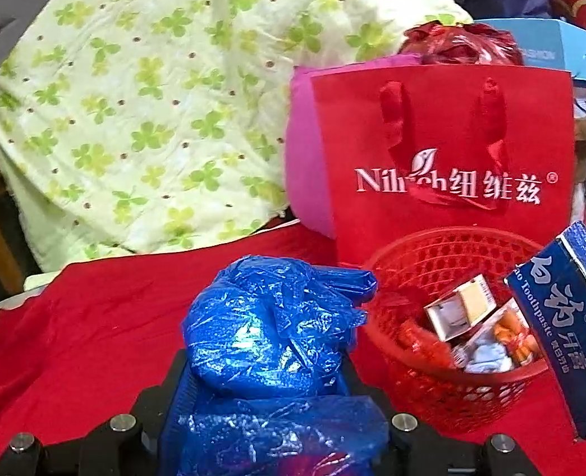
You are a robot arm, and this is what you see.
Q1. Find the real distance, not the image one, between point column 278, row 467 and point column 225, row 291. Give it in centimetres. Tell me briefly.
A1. approx 6 cm

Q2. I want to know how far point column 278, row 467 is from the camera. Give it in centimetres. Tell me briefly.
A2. About 7 cm from the camera.

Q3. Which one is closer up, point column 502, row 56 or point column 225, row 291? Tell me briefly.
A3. point column 225, row 291

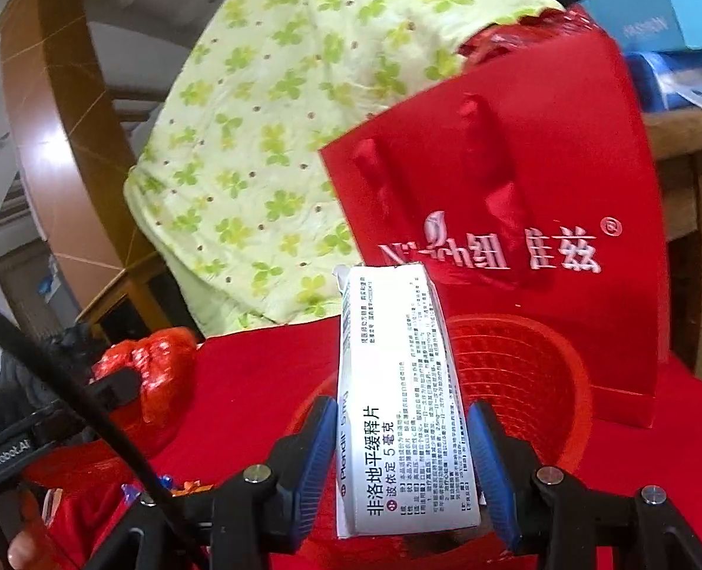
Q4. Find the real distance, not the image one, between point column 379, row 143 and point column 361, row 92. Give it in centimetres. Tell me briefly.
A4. approx 52 cm

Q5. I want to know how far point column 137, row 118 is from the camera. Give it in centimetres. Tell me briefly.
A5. About 340 cm from the camera.

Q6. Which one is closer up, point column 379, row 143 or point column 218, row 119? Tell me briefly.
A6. point column 379, row 143

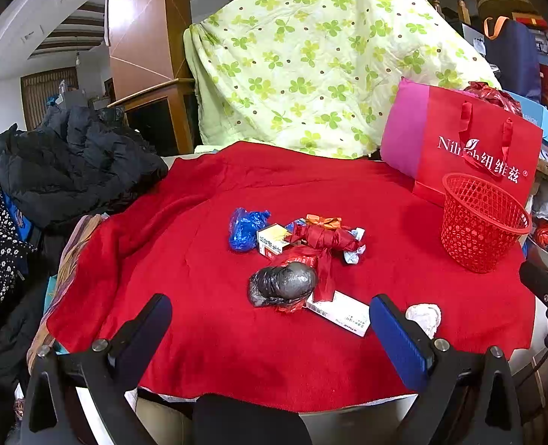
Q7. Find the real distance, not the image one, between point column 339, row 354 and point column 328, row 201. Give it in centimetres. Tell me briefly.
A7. approx 41 cm

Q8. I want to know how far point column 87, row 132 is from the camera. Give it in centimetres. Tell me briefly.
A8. About 50 cm from the camera.

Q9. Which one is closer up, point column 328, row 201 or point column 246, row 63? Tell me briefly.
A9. point column 328, row 201

